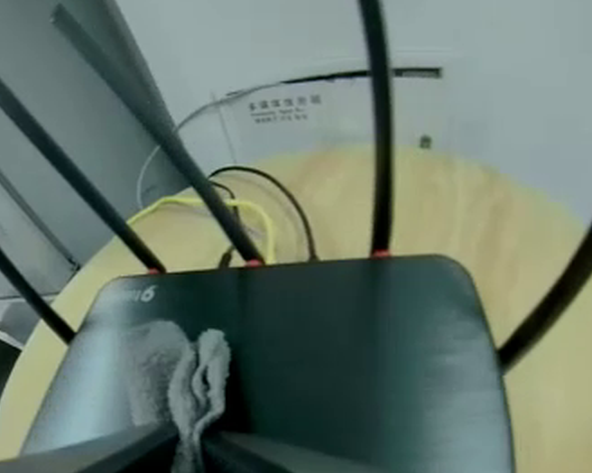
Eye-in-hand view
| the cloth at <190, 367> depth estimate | 102 millimeters |
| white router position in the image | White router not found |
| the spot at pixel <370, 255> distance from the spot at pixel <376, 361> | 74 millimeters |
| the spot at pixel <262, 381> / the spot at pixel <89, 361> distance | 115 millimeters |
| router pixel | <372, 352> |
